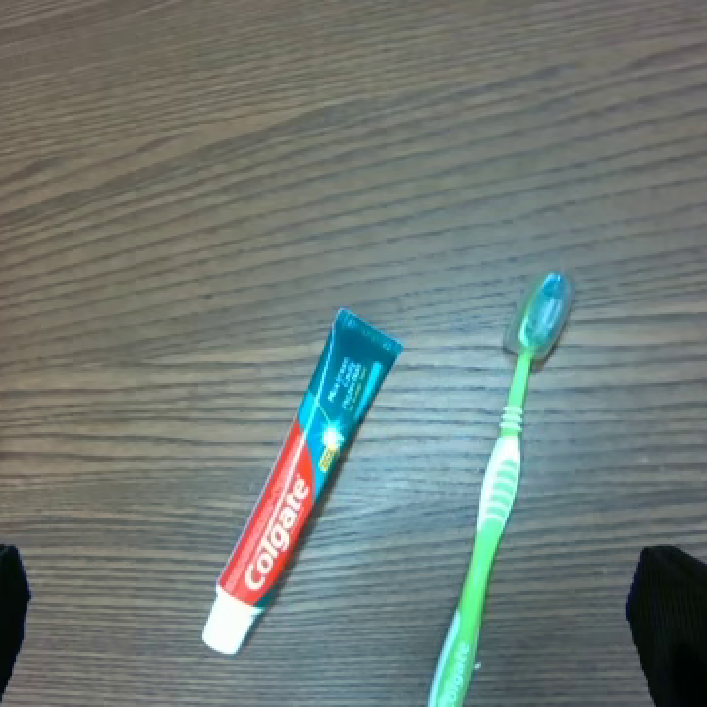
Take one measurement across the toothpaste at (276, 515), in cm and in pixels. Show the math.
Physical size ≈ 14.5 cm
Endpoints: (211, 646), (371, 326)
Size in the image = √((371 - 211)² + (646 - 326)²) = 358 px
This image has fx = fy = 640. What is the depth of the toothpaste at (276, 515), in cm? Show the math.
Distance = focal length · physical size / size in the image = 640 · 14.5 / 358 = 25.9 cm
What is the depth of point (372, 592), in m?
0.259
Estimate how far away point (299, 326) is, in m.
0.292
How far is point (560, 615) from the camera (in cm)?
24.2
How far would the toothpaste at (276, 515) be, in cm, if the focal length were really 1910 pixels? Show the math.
Distance = focal length · physical size / size in the image = 1910 · 14.5 / 358 = 77.4 cm
